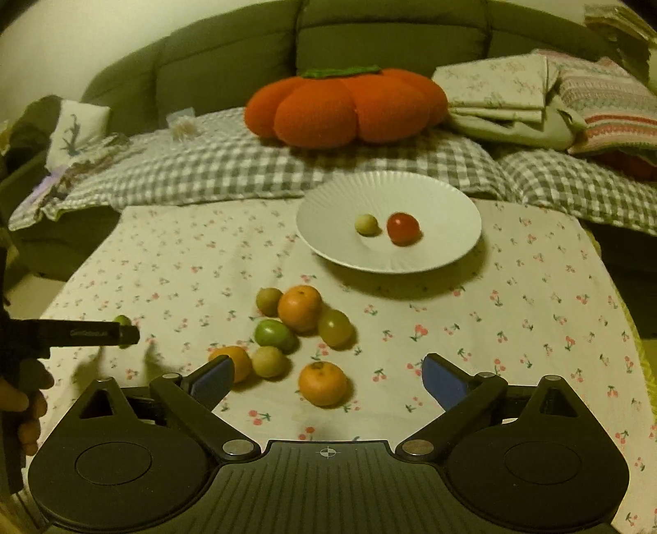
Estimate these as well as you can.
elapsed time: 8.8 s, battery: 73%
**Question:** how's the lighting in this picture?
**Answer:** it's a bit dim with a yellowish-green tint over everything.

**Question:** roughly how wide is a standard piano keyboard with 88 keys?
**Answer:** it's about 1.2 meters wide.

**Question:** Compute the depth of the point at <332, 118> in camera coordinates.
**Answer:** about 39.5 cm

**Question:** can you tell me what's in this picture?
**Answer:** a black gripper is over a cherry-print tablecloth with small round fruits and a white plate, with a green sofa and an orange pumpkin-shaped cushion behind.

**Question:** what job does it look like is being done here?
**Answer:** moving small fruits onto a plate

**Question:** I'm checking: the white plate at <447, 205> further than 60 cm from the camera?
**Answer:** no

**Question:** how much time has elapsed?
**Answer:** 8.8 seconds

